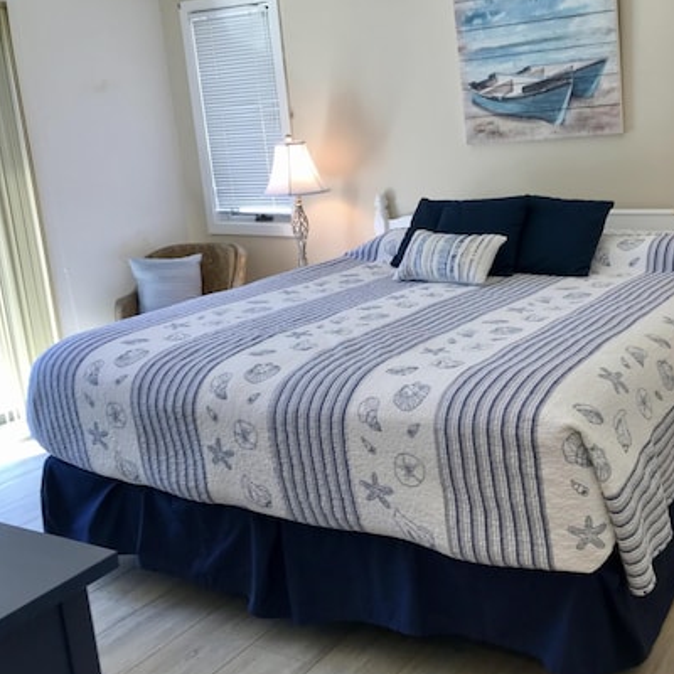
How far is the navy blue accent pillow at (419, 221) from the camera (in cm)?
378.9
